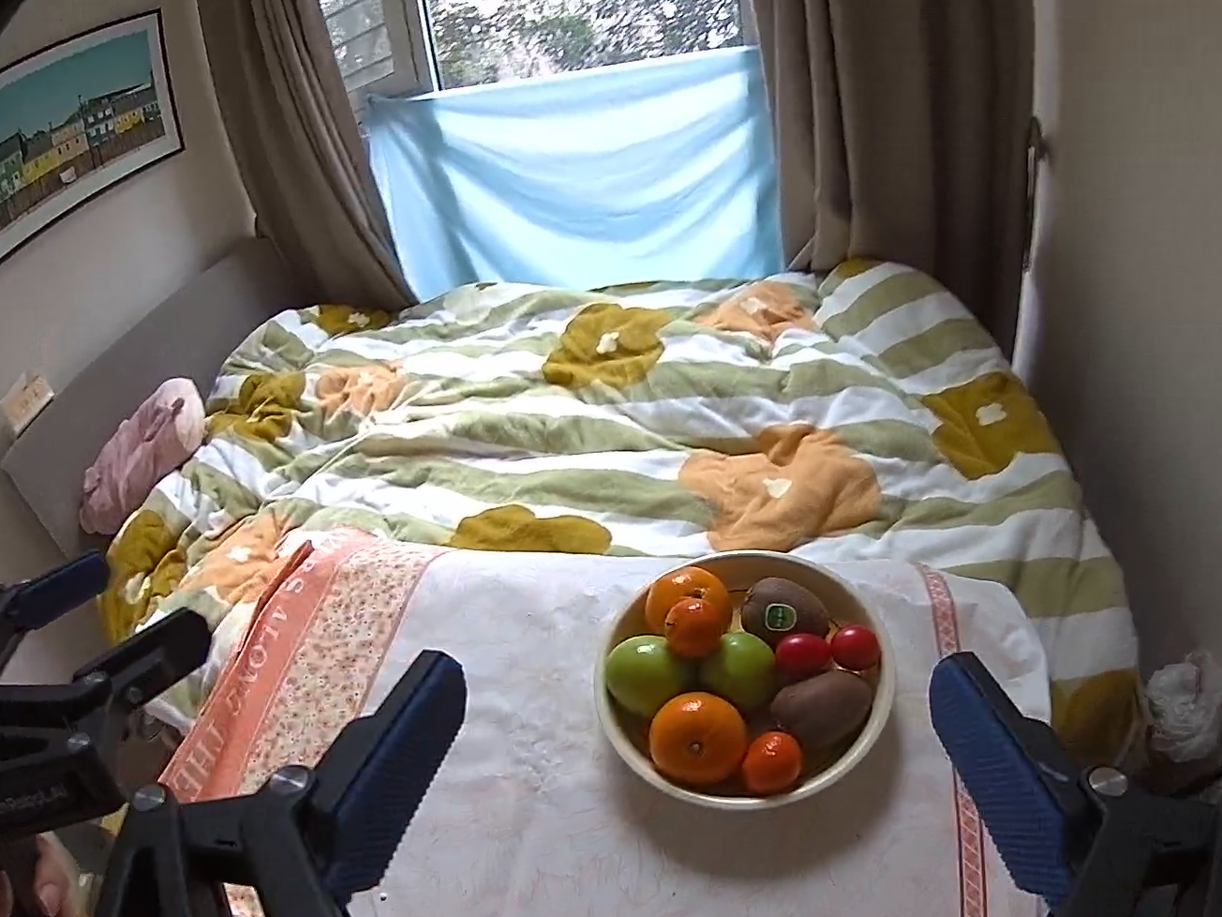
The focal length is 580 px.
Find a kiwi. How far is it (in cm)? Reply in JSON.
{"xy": [778, 608], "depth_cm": 37.8}
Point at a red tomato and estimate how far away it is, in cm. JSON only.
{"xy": [856, 650], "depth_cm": 35.9}
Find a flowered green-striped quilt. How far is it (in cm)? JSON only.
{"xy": [835, 417], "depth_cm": 85.1}
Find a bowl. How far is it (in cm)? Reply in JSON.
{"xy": [737, 569], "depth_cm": 43.6}
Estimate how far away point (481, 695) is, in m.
0.40
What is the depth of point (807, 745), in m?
0.32
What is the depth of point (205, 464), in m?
0.88
